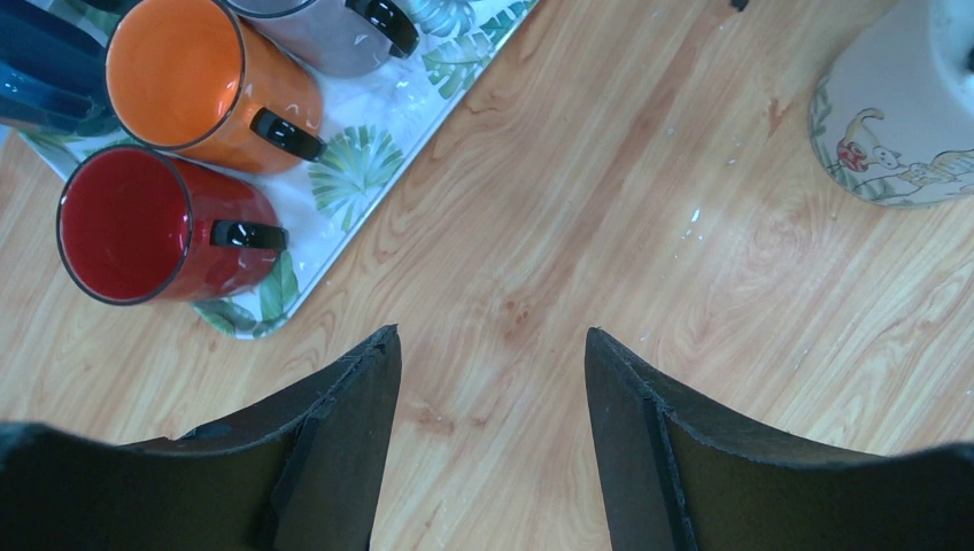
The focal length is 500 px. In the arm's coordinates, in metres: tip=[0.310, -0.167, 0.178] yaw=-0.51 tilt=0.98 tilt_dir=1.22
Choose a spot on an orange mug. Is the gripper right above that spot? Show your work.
Orange mug: at (214, 98)
Going straight down, the gripper lands at: (552, 325)
Error right in the picture ≈ -0.218 m
Error up in the picture ≈ 0.146 m
Picture right, in the arm's axes = (cos(yaw), sin(yaw)) = (cos(-0.51), sin(-0.51)) = (0.873, -0.488)
Picture up, in the arm's axes = (-sin(yaw), cos(yaw)) = (0.488, 0.873)
Move = error right · picture right + error up · picture up = -0.218 · (0.873, -0.488) + 0.146 · (0.488, 0.873) = (-0.119, 0.234) m
New position = tip + move = (0.310, -0.167) + (-0.119, 0.234) = (0.191, 0.067) m
Length of the move = √((-0.119)² + 0.234²) = 0.263 m
Lined up (within 0.02 m)? 0.263 ≥ 0.02, so no
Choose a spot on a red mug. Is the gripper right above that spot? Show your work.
Red mug: at (170, 232)
Going straight down, the gripper lands at: (552, 325)
Error right in the picture ≈ -0.258 m
Error up in the picture ≈ 0.060 m
Picture right, in the arm's axes = (cos(yaw), sin(yaw)) = (cos(-0.51), sin(-0.51)) = (0.873, -0.488)
Picture up, in the arm's axes = (-sin(yaw), cos(yaw)) = (0.488, 0.873)
Move = error right · picture right + error up · picture up = -0.258 · (0.873, -0.488) + 0.060 · (0.488, 0.873) = (-0.196, 0.178) m
New position = tip + move = (0.310, -0.167) + (-0.196, 0.178) = (0.114, 0.011) m
Length of the move = √((-0.196)² + 0.178²) = 0.265 m
Lined up (within 0.02 m)? 0.265 ≥ 0.02, so no
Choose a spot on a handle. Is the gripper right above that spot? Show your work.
Handle: at (400, 33)
Going straight down, the gripper lands at: (552, 325)
Error right in the picture ≈ -0.072 m
Error up in the picture ≈ 0.152 m
Picture right, in the arm's axes = (cos(yaw), sin(yaw)) = (cos(-0.51), sin(-0.51)) = (0.873, -0.488)
Picture up, in the arm's axes = (-sin(yaw), cos(yaw)) = (0.488, 0.873)
Move = error right · picture right + error up · picture up = -0.072 · (0.873, -0.488) + 0.152 · (0.488, 0.873) = (0.011, 0.168) m
New position = tip + move = (0.310, -0.167) + (0.011, 0.168) = (0.321, 0.001) m
Length of the move = √(0.011² + 0.168²) = 0.168 m
Lined up (within 0.02 m)? 0.168 ≥ 0.02, so no
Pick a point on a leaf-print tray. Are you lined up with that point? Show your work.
Leaf-print tray: at (387, 108)
Going straight down, the gripper lands at: (552, 325)
Error right in the picture ≈ -0.110 m
Error up in the picture ≈ 0.143 m
Picture right, in the arm's axes = (cos(yaw), sin(yaw)) = (cos(-0.51), sin(-0.51)) = (0.873, -0.488)
Picture up, in the arm's axes = (-sin(yaw), cos(yaw)) = (0.488, 0.873)
Move = error right · picture right + error up · picture up = -0.110 · (0.873, -0.488) + 0.143 · (0.488, 0.873) = (-0.026, 0.179) m
New position = tip + move = (0.310, -0.167) + (-0.026, 0.179) = (0.284, 0.012) m
Length of the move = √((-0.026)² + 0.179²) = 0.181 m
Lined up (within 0.02 m)? 0.181 ≥ 0.02, so no
